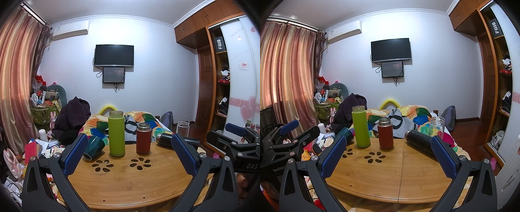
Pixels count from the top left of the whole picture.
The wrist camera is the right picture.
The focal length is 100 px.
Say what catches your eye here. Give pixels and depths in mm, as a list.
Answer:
- black flask (421, 141): 355 mm

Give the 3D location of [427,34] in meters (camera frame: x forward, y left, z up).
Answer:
(1.458, -0.786, 1.443)

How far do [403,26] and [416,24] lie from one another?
0.280m

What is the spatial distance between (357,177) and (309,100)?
6.487ft

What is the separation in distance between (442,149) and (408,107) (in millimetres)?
1093

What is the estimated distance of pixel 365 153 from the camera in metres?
0.370

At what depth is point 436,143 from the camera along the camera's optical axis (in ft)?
0.313

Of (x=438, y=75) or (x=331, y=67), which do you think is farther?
(x=331, y=67)

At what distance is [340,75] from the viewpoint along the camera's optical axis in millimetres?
1938

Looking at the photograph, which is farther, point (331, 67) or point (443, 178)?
point (331, 67)

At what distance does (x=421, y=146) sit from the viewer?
0.351 meters

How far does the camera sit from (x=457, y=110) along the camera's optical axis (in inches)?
69.06

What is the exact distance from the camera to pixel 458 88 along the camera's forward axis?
1.638m

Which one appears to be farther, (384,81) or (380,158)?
(384,81)

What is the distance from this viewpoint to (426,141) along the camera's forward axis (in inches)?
13.32

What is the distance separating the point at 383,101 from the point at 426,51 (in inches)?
50.91

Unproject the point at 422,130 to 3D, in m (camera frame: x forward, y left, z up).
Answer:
(0.691, -0.254, -0.163)

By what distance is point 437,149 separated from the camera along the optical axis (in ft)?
0.292
